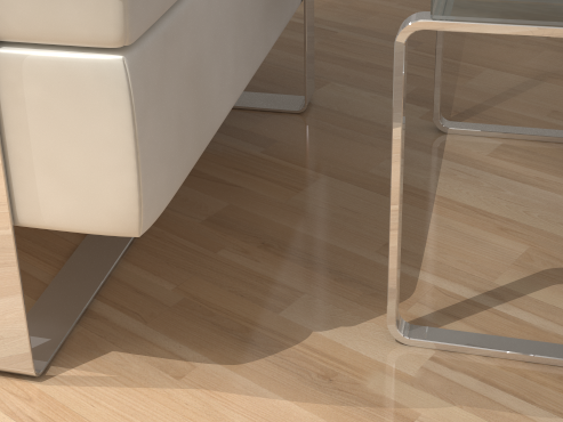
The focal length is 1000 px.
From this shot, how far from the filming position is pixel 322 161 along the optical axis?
57.8 inches

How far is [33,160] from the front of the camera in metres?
0.92

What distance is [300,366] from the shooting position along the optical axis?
107 cm

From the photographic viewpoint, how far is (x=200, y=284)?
120cm

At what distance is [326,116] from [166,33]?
699mm

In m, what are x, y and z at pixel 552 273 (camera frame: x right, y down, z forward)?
(0.32, 0.07, 1.21)

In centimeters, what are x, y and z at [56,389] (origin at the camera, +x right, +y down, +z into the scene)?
(-23, 18, 105)

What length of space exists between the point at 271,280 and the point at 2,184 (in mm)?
387

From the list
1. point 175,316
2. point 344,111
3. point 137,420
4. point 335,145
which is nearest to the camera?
point 137,420

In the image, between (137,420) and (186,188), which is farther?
(186,188)

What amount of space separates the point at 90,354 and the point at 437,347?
1.22ft

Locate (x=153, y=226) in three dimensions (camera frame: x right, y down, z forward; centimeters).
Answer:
(-17, 2, 132)

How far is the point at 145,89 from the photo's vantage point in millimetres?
887

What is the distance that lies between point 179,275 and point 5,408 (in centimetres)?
28

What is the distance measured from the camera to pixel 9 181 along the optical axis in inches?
36.9

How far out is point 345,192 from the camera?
1.39 m

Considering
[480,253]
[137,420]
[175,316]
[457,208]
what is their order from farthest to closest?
[457,208]
[480,253]
[175,316]
[137,420]

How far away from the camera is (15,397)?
1.04 meters

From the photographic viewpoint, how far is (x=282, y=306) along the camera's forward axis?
1.16m

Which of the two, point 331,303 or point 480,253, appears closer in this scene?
point 331,303

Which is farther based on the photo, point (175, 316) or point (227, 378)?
point (175, 316)

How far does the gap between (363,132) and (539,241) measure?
37 cm

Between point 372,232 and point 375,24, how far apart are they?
778mm
